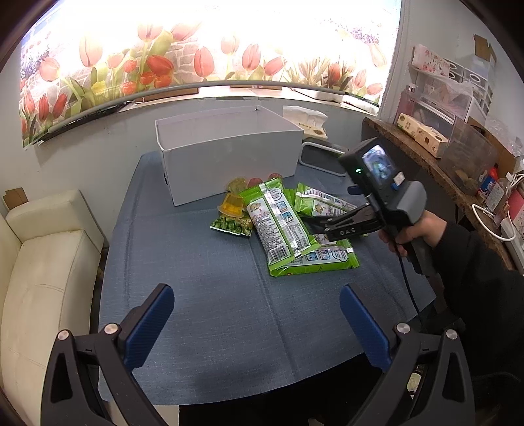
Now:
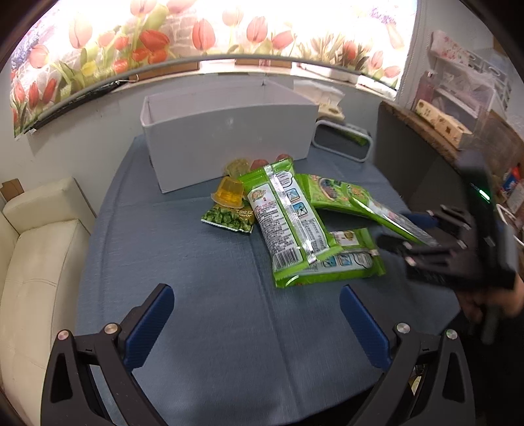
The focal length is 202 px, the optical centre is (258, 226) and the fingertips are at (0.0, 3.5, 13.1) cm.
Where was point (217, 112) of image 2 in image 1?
[219, 140]
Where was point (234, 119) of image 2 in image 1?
[232, 145]
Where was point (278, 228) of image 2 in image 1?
[271, 231]
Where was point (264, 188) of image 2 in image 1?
[259, 202]
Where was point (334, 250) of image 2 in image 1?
[315, 246]
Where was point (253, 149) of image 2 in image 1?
[250, 170]
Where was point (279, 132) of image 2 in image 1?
[270, 155]
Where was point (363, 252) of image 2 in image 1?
[340, 249]
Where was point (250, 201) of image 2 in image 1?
[249, 212]
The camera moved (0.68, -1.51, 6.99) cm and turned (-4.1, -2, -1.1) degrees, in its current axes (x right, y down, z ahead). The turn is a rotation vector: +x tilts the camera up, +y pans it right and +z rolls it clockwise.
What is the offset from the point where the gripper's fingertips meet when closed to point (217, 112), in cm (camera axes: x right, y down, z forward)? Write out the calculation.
Match in image 1: (219, 140)
Lens distortion: too large to triangulate
Depth ≈ 23.7 cm
Right of the camera ≈ -5.5 cm
Down from the camera ≈ -15.4 cm
Offset = (right, down, depth) - fingertips = (-5.5, -15.4, 23.7) - (0.0, 3.5, 13.1) = (-5.5, -18.9, 10.6) cm
Between the fingers? no
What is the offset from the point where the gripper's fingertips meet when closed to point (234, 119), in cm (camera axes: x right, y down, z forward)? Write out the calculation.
Match in image 1: (232, 145)
Lens distortion: too large to triangulate
Depth ≈ 25.7 cm
Right of the camera ≈ -3.5 cm
Down from the camera ≈ -15.2 cm
Offset = (right, down, depth) - fingertips = (-3.5, -15.2, 25.7) - (0.0, 3.5, 13.1) = (-3.5, -18.7, 12.6) cm
Between the fingers? no
